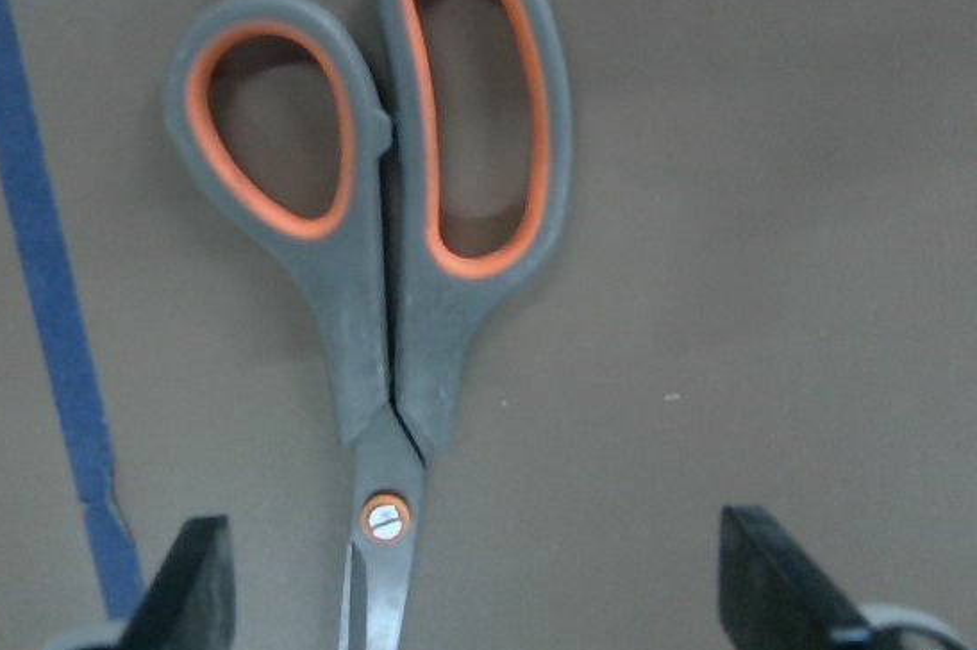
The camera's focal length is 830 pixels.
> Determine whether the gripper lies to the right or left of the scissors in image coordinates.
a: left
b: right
b
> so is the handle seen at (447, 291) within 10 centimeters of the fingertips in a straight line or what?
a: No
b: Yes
b
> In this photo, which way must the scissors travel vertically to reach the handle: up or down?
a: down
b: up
b
